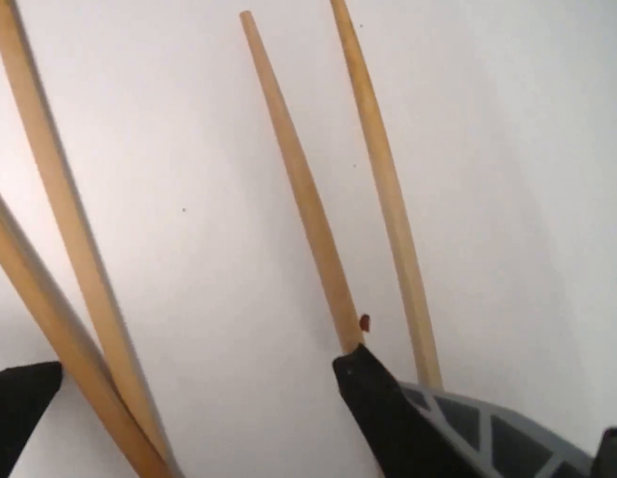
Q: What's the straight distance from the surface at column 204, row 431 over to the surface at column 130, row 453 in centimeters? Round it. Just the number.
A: 2
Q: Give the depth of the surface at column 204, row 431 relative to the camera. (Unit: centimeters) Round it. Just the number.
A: 12
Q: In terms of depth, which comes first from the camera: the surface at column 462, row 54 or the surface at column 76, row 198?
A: surface at column 76, row 198
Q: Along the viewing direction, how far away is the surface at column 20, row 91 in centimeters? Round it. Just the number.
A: 10
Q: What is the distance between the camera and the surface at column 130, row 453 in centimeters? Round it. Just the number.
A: 11
